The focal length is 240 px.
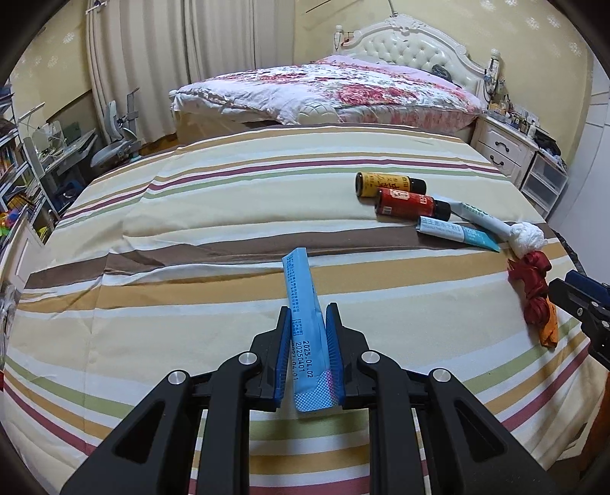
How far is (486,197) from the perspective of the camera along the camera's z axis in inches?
8.98

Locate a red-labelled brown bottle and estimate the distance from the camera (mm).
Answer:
(410, 205), 185 mm

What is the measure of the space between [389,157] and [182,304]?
0.948 ft

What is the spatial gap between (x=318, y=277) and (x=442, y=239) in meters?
0.12

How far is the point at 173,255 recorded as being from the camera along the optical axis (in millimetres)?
172

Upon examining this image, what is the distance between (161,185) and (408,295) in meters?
0.30

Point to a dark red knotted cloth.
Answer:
(534, 281)

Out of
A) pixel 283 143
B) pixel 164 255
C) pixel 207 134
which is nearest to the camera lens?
pixel 164 255

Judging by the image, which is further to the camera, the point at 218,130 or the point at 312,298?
the point at 218,130

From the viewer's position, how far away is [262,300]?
0.15 m

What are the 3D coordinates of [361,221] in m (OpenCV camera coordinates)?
(0.046, -0.029, 0.195)

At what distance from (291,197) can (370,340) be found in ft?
0.49

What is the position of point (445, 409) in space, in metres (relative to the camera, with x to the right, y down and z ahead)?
(0.038, 0.043, 0.046)

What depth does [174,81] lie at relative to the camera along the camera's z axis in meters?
1.65

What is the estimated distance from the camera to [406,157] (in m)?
0.28

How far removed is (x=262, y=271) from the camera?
0.16m

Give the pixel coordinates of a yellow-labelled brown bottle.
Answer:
[388,184]

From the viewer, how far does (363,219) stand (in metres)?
0.20

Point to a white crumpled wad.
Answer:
(527, 236)

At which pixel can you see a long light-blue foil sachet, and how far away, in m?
[300, 304], 0.117 m

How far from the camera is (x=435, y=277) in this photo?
0.516 feet

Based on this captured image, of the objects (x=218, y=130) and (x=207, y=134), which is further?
(x=207, y=134)

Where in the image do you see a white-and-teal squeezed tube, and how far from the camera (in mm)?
(457, 232), 173 mm
